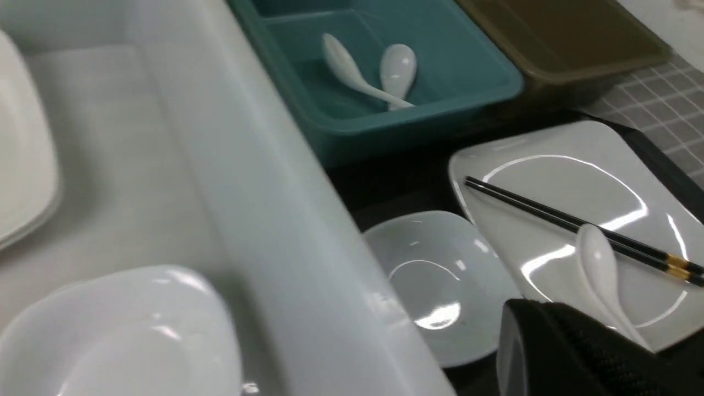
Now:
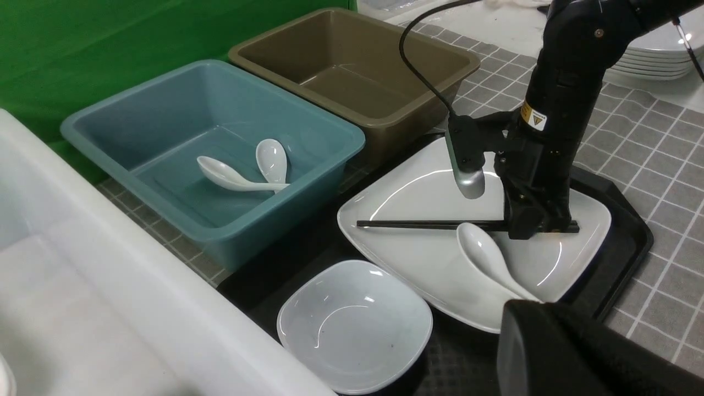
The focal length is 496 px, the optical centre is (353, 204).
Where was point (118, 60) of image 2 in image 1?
out of view
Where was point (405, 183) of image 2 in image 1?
[531, 155]
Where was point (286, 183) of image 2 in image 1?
[406, 101]
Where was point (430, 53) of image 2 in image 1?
[614, 23]
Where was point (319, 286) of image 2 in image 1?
[409, 227]
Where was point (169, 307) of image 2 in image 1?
[269, 186]
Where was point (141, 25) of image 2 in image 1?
out of view
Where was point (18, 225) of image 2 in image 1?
[115, 26]
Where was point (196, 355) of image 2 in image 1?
[275, 249]
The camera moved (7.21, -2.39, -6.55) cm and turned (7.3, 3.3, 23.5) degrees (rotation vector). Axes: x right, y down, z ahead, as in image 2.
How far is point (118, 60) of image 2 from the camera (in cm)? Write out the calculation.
In image 1: out of view, so can't triangulate
Estimated depth ~ 60.8 cm
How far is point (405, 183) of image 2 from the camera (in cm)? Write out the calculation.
In image 1: (531, 155)
Lens distortion: small
Corrected for the turn = (531, 155) rotated by (-7.3, -3.3, -23.5) degrees = (478, 158)
Shift in x = 478 - 405 = 73 px
Pixels from centre = 478 - 353 = 125 px
Depth = (focal length * move right - pixels from centre * move ahead) / shift = (496 * 7.21 - 125 * (-6.55)) / 73 = (3576.16 - (-818.75)) / 73 = 4394.91 / 73 = 60.2 cm
